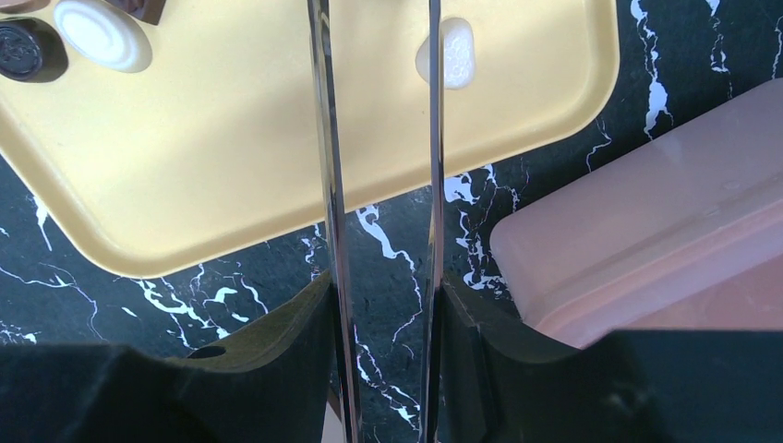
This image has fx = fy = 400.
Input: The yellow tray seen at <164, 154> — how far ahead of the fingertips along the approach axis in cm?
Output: 9
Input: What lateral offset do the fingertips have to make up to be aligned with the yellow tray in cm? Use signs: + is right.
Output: -12
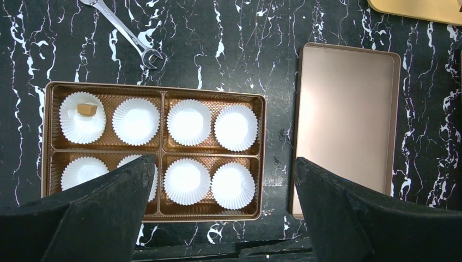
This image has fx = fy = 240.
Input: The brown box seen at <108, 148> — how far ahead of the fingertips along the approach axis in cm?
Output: 13
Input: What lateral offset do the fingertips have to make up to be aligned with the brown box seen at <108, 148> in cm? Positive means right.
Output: -18
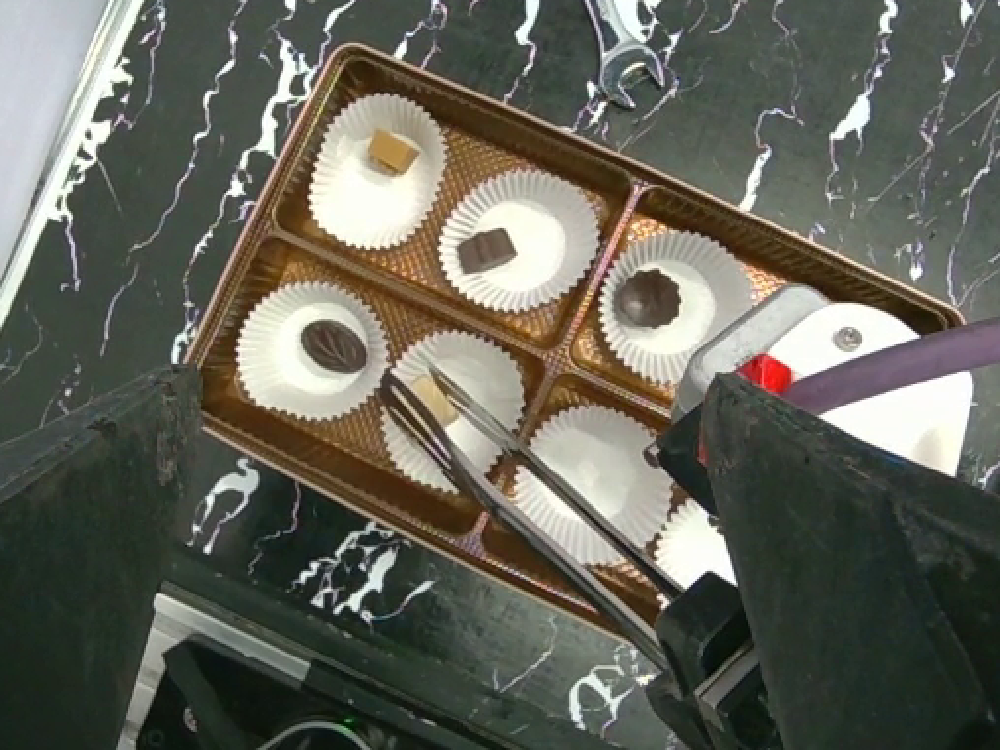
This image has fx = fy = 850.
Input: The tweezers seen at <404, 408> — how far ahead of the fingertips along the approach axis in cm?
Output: 14
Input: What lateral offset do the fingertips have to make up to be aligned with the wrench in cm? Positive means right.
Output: 9
